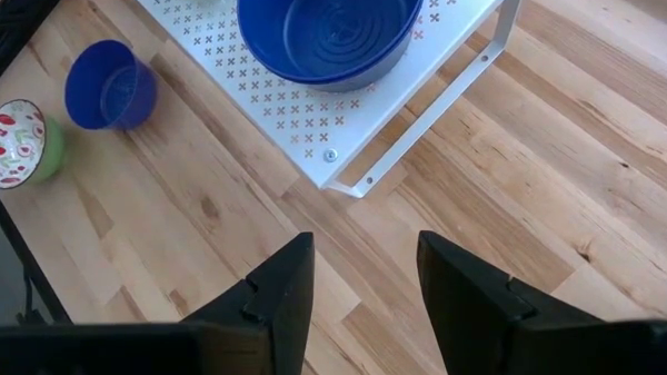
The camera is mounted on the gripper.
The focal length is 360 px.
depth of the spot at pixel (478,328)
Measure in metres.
The estimated depth of the spot at pixel (478,328) from the camera is 0.069 m.
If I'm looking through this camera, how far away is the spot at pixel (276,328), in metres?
From the viewpoint of this photo, the spot at pixel (276,328) is 0.062 m away.
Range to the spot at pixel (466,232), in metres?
The camera sees the spot at pixel (466,232) at a depth of 0.350 m.
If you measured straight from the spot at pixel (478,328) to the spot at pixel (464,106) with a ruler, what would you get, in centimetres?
A straight line from the spot at pixel (478,328) to the spot at pixel (464,106) would be 33.2 cm long.
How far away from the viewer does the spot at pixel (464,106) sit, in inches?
Relative to the camera, the spot at pixel (464,106) sits at a depth of 14.3 in.
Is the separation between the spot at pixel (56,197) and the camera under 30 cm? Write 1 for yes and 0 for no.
0
